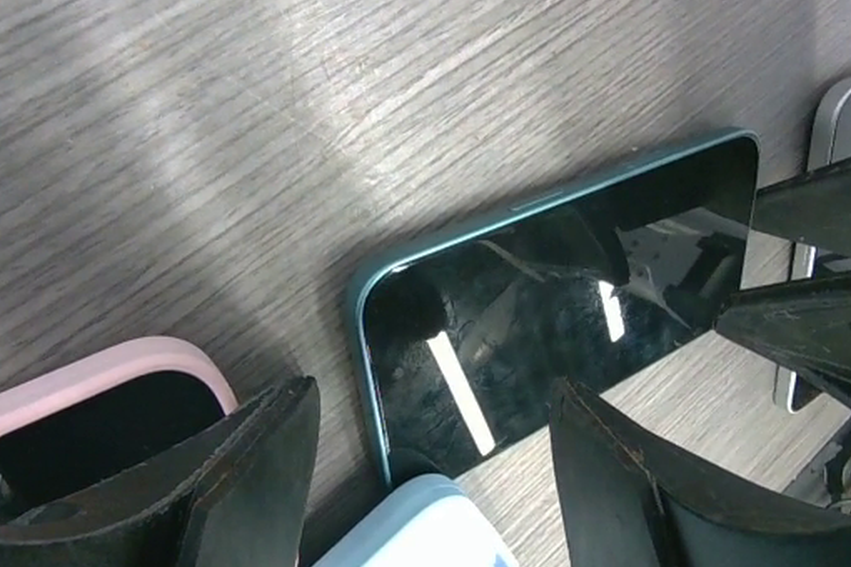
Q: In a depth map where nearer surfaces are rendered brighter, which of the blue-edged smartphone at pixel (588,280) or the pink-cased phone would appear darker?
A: The blue-edged smartphone.
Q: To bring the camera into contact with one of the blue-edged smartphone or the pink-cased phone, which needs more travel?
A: The blue-edged smartphone.
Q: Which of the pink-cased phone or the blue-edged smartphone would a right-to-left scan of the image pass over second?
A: The pink-cased phone.
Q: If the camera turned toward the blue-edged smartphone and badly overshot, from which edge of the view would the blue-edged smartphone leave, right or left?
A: Left.
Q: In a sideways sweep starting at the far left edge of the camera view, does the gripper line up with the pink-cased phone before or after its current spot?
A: Before.
